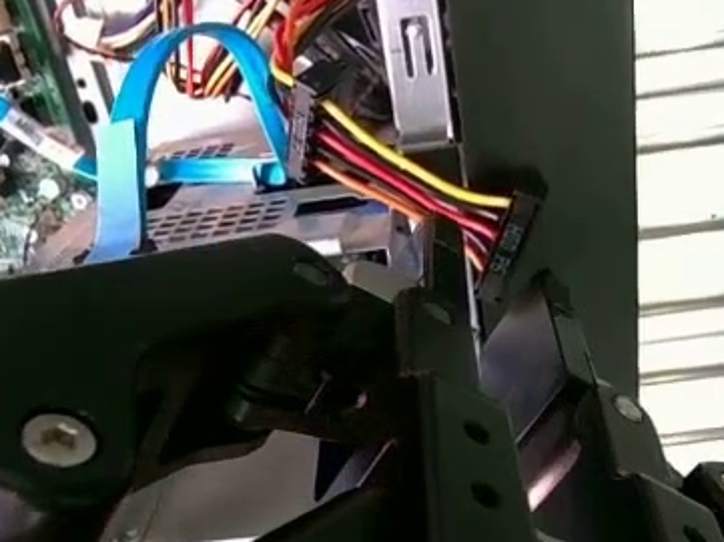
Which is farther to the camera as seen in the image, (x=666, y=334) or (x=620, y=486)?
(x=666, y=334)

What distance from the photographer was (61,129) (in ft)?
1.099

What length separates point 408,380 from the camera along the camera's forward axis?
103 mm

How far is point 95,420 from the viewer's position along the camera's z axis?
7.7 centimetres

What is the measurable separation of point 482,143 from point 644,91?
194 mm

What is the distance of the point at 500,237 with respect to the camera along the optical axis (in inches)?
6.22

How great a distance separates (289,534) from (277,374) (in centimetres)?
3.7

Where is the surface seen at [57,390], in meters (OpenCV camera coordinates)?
(-0.029, 0.012, 0.078)

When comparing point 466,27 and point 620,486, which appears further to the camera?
point 466,27

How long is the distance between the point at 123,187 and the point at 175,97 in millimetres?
193

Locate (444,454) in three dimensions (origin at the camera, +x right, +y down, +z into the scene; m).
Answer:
(0.009, 0.020, 0.086)

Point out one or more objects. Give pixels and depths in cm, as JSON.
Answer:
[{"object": "black power connector", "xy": [510, 227], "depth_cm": 15.6}]

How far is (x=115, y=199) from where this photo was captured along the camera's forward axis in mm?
151

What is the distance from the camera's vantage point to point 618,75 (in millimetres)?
159

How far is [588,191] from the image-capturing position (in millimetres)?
169

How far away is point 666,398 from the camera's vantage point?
39.2cm

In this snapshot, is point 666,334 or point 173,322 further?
point 666,334

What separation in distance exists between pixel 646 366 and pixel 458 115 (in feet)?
0.862
